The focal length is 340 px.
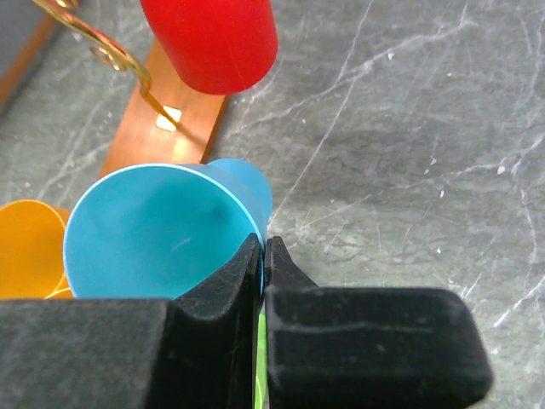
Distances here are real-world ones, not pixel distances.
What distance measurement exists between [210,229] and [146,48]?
37.9 centimetres

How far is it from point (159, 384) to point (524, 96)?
0.506m

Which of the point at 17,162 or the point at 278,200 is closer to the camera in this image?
the point at 278,200

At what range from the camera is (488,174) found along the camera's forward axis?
39.2 cm

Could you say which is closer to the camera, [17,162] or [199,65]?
[199,65]

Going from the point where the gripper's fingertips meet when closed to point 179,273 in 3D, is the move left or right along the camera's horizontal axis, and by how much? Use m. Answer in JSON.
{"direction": "left", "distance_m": 0.052}

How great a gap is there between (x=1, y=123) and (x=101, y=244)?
0.460m

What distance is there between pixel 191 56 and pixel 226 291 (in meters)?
0.173

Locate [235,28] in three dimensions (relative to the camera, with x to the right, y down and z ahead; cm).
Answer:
(-2.6, -10.3, 19.8)

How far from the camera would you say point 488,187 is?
0.389m

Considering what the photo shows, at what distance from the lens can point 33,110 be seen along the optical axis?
46.2 centimetres

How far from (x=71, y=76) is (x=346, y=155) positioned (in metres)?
0.397

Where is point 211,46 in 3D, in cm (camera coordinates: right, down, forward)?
(-4.1, -9.4, 20.1)

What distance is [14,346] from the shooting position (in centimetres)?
3.1

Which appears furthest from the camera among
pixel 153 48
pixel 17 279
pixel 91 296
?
pixel 153 48

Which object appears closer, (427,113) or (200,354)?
(200,354)

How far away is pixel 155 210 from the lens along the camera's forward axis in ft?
0.558

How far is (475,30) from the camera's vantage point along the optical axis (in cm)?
42.3

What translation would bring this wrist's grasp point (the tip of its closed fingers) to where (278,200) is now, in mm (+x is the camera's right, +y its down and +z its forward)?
(3, -19, 260)

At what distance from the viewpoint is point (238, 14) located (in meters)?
0.193

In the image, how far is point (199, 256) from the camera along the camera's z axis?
0.193 metres

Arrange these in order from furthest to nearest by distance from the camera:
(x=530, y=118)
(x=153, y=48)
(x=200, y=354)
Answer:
(x=153, y=48) → (x=530, y=118) → (x=200, y=354)

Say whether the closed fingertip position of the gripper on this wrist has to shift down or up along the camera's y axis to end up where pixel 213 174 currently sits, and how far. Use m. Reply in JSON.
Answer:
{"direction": "up", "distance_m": 0.028}

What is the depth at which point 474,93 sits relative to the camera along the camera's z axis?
410 mm

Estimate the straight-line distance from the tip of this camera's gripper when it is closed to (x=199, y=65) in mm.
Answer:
132

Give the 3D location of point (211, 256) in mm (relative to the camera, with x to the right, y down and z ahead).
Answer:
(-39, 32, 195)

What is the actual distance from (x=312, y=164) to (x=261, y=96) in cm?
11.3
